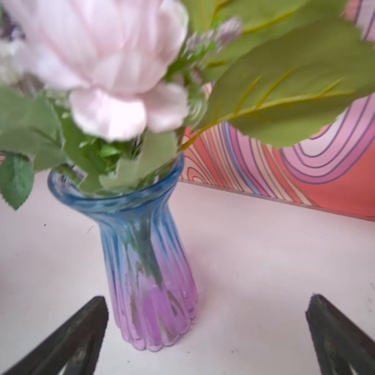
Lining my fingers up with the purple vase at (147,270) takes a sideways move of 5.5cm left.
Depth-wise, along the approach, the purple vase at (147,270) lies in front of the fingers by 8.3cm.
